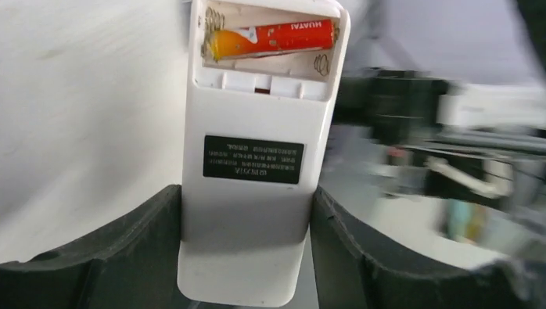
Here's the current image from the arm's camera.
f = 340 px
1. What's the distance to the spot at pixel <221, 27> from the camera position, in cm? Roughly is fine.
12 cm
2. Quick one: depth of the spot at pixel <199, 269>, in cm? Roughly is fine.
15 cm
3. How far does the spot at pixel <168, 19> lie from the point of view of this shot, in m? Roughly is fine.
0.24 m
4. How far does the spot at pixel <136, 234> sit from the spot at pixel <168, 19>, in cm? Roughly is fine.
19 cm
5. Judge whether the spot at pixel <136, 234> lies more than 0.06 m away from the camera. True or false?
true
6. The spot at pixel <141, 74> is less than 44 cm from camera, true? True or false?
true
